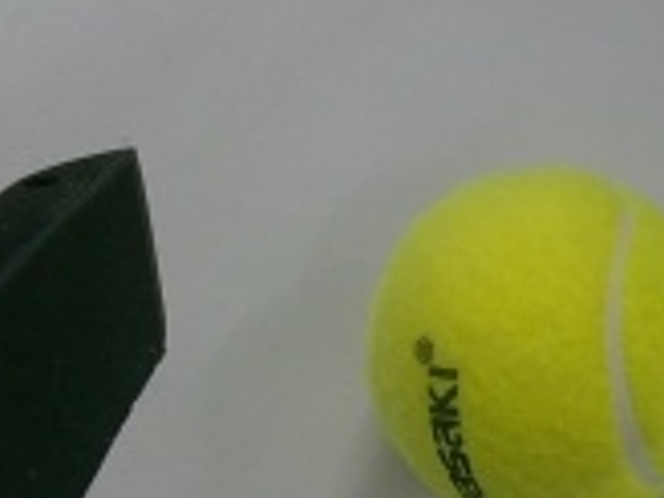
<question>camera-to-spot at pixel column 155, row 14 minus camera-to-ball near column 552, row 350? Answer in metres. Reply in plain English.</question>
<answer>The depth gap between the ball near column 552, row 350 and the farther spot at pixel column 155, row 14 is 0.114 meters.</answer>
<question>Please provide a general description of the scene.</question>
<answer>A bright yellow tennis ball with dark lettering and a pale seam rests on a plain, light grey surface, partly cut off by the right edge of the photo. A dark, angular object, possibly part of the gripper, extends into view from the left.</answer>
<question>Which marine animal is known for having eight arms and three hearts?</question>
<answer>The octopus</answer>
<question>the depth at the spot at pixel column 564, row 115? Answer in metres. Reply in plain English.</question>
<answer>The range from the camera to the spot at pixel column 564, row 115 is 0.227 meters.</answer>
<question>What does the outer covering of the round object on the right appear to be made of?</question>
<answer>It appears to be covered in fuzzy felt.</answer>
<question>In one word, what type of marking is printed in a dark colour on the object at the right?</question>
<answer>Lettering</answer>
<question>the spot at pixel column 601, row 394 vs the spot at pixel column 139, row 123, which is further away
Reply in plain English.</question>
<answer>Depth comparison of the spot at pixel column 601, row 394 and the spot at pixel column 139, row 123: the farther is the spot at pixel column 139, row 123.</answer>
